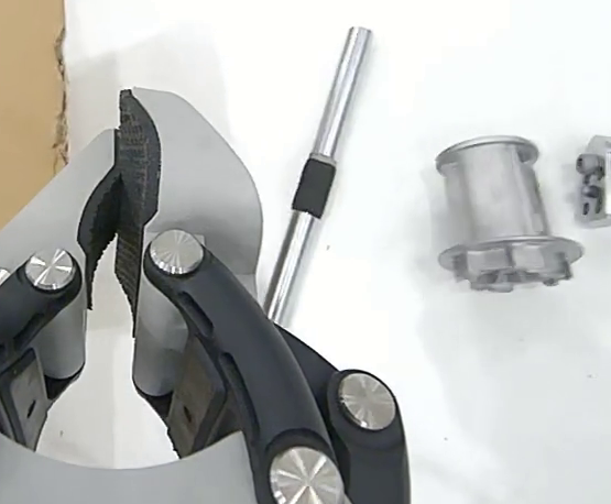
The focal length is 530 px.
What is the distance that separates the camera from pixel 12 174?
0.23 meters

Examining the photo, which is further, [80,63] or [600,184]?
[80,63]

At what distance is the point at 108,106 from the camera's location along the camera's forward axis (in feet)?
1.31

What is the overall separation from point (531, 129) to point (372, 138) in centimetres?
8.4

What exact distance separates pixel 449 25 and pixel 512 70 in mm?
45

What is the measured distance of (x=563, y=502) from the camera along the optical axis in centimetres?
30.6

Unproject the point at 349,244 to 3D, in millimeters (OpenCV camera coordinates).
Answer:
(23, -3, 342)

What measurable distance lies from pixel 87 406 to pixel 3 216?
0.629 ft

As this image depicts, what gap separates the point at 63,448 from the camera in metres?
0.38

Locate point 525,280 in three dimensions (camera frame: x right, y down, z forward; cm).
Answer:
(10.4, 1.3, 30.7)

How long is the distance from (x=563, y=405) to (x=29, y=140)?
0.29 meters

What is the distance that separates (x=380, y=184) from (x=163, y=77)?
18.2 cm

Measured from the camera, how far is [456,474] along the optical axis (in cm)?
31.8

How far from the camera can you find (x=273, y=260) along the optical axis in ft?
1.16

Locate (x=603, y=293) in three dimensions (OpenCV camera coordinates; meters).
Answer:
(0.140, 0.018, 0.309)

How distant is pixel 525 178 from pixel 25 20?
0.27 metres

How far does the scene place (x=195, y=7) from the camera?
0.39 metres

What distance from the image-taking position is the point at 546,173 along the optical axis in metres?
0.32

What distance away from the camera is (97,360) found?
377 millimetres
